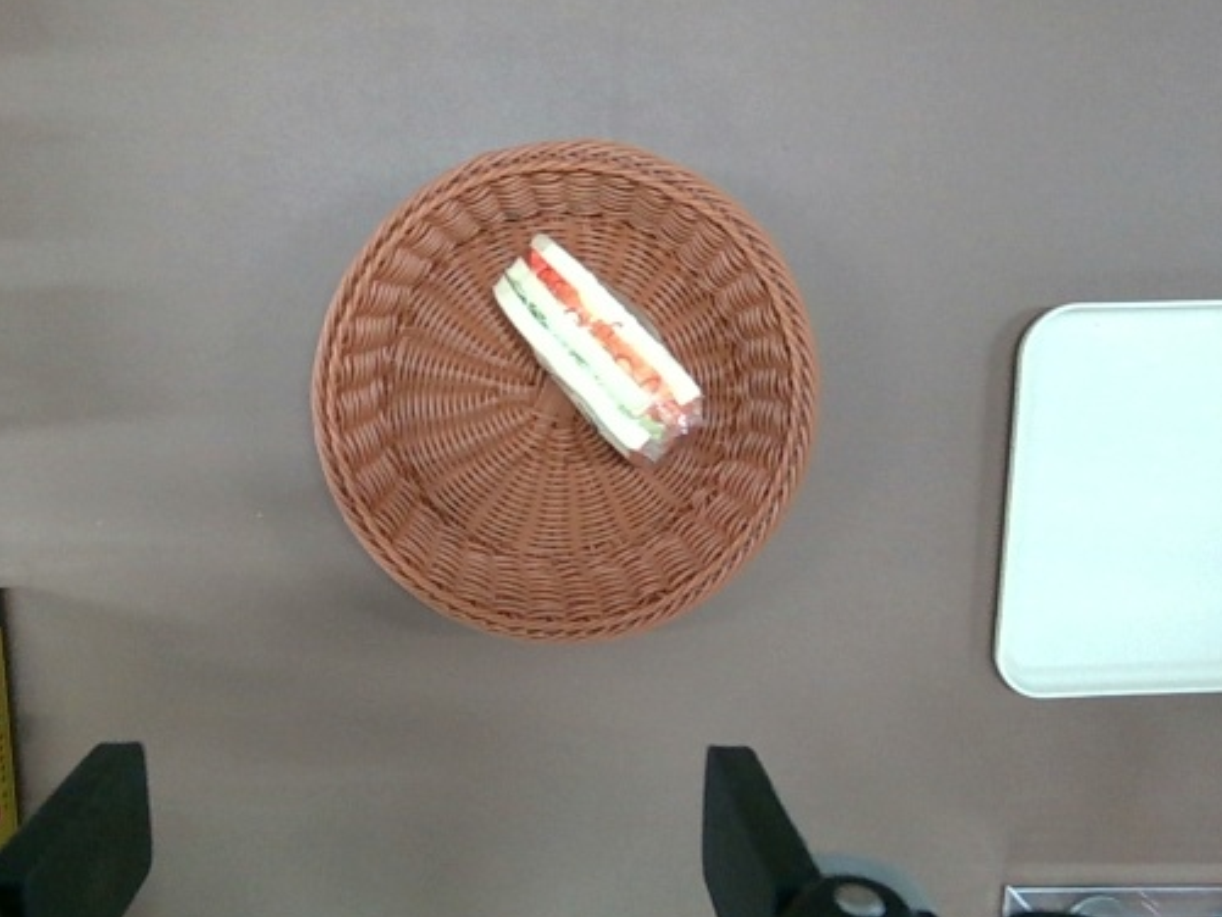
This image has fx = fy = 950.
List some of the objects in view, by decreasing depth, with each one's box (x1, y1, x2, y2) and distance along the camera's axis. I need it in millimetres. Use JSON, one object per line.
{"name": "brown wicker basket", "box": [312, 141, 817, 641], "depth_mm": 597}
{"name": "wrapped sandwich", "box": [493, 234, 702, 463], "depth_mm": 514}

